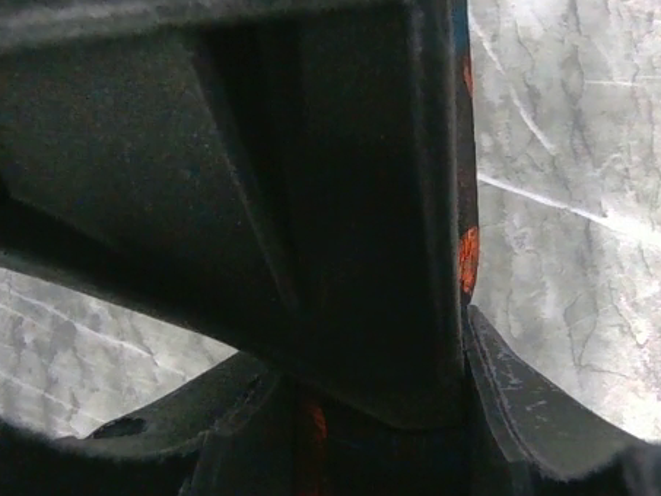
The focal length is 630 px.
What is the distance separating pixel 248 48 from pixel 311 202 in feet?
0.062

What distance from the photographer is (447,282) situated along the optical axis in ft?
0.271

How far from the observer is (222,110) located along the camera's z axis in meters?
0.070

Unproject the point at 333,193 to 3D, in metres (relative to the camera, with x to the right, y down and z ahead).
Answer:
(0.001, -0.006, 0.075)

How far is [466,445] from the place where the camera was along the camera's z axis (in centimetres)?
11.3

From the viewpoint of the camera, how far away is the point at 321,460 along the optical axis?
0.389ft

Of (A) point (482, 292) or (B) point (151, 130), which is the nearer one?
(B) point (151, 130)

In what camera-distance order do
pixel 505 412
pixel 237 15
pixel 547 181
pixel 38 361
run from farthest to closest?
pixel 38 361 > pixel 547 181 > pixel 505 412 > pixel 237 15

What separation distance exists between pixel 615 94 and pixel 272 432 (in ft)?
0.384

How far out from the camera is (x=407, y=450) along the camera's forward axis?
11.4 centimetres

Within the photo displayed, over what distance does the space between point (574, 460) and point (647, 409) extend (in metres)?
0.095

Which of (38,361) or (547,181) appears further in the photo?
(38,361)

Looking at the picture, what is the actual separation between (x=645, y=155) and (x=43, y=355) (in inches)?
6.28

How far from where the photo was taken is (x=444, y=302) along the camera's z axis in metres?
0.085

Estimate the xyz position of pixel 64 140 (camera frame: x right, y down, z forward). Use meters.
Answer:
(-0.030, -0.012, 0.076)

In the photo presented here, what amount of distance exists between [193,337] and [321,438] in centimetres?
5.7

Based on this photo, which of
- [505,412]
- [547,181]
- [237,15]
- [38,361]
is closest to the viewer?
[237,15]

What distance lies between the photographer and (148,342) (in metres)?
0.166

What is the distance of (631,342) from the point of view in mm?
143

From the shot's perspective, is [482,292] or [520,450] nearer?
[520,450]

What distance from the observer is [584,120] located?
15.0 centimetres

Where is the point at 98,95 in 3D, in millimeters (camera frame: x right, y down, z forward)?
(-25, -16, 72)

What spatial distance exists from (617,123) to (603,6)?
0.031m
